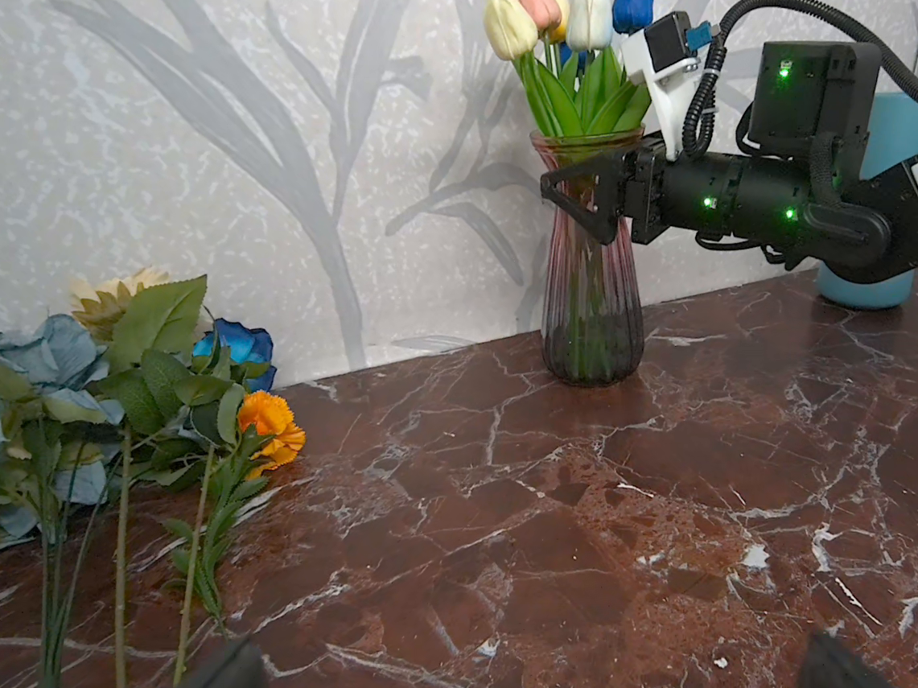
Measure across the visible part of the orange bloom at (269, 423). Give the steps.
True size ≈ 6.0 cm
Edge pixels: (261, 391), (281, 465)
Apparent size = √((281 − 261)² + (465 − 391)²) = 77 px
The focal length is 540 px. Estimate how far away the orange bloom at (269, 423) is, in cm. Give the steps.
Depth = focal length × true size ÷ apparent size = 540 × 6.0 ÷ 77 = 42.1 cm
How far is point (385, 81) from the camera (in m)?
0.54
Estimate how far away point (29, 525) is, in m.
0.38
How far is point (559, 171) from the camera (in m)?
0.44
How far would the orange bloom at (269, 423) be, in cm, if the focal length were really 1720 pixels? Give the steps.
Depth = focal length × true size ÷ apparent size = 1720 × 6.0 ÷ 77 = 134.0 cm
